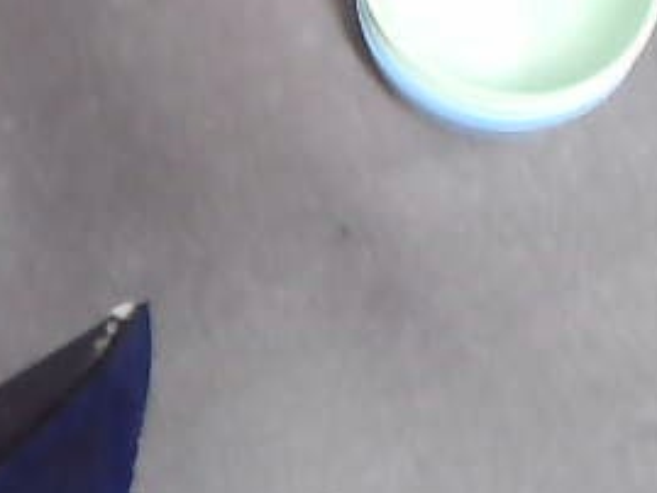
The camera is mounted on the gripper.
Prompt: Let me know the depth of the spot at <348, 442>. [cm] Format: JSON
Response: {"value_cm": 48.9}

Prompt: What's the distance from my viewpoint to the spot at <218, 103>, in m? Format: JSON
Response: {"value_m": 0.541}

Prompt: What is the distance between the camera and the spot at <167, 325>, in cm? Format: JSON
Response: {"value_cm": 50.5}

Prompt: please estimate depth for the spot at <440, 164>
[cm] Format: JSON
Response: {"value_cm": 53.3}

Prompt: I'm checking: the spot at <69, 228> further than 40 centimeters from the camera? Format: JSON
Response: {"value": true}

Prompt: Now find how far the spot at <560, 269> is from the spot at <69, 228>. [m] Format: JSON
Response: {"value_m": 0.227}

